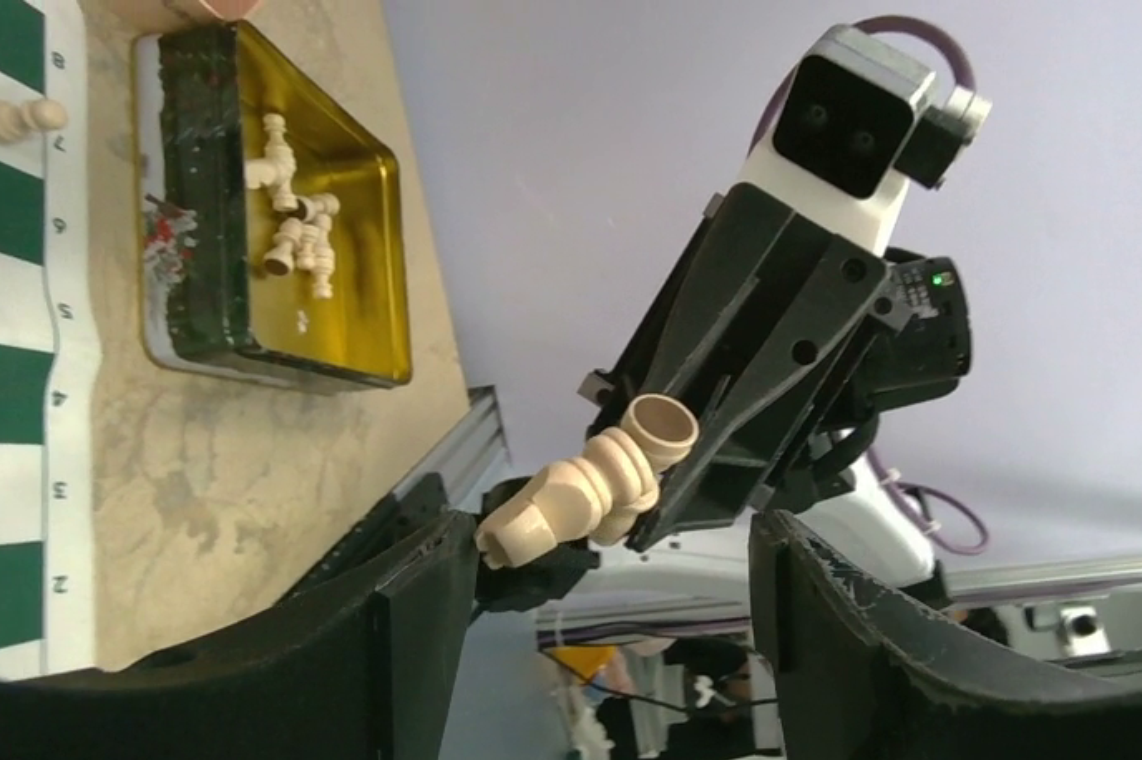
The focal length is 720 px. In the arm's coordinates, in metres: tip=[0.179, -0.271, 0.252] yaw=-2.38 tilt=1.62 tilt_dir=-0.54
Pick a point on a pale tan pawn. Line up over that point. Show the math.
Pale tan pawn: pixel (5, 123)
Where the gripper would land: (607, 527)
Offset right in the image ≈ -0.093 m
Offset up in the image ≈ 0.172 m
Image right, in the arm's axes = (cos(yaw), sin(yaw)) = (cos(-2.38), sin(-2.38)) = (-0.724, -0.690)
Image up, in the arm's axes = (-sin(yaw), cos(yaw)) = (0.690, -0.724)
Move = offset right × image right + offset up × image up = -0.093 × (-0.724, -0.690) + 0.172 × (0.690, -0.724) = (0.186, -0.060) m
Goal = tip + move = (0.179, -0.271) + (0.186, -0.060) = (0.365, -0.331) m
Length of the move = √(0.186² + (-0.060)²) = 0.195 m
Lined up before the move (within 0.02 m)? 0.195 ≥ 0.02, so no
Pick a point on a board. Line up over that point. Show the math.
Board: pixel (20, 331)
Where the gripper would land: (607, 527)
Offset right in the image ≈ -0.027 m
Offset up in the image ≈ 0.134 m
Image right, in the arm's axes = (cos(yaw), sin(yaw)) = (cos(-2.38), sin(-2.38)) = (-0.724, -0.690)
Image up, in the arm's axes = (-sin(yaw), cos(yaw)) = (0.690, -0.724)
Move = offset right × image right + offset up × image up = -0.027 × (-0.724, -0.690) + 0.134 × (0.690, -0.724) = (0.112, -0.078) m
Goal = tip + move = (0.179, -0.271) + (0.112, -0.078) = (0.291, -0.349) m
Length of the move = √(0.112² + (-0.078)²) = 0.136 m
Lined up before the move (within 0.02 m)? 0.136 ≥ 0.02, so no
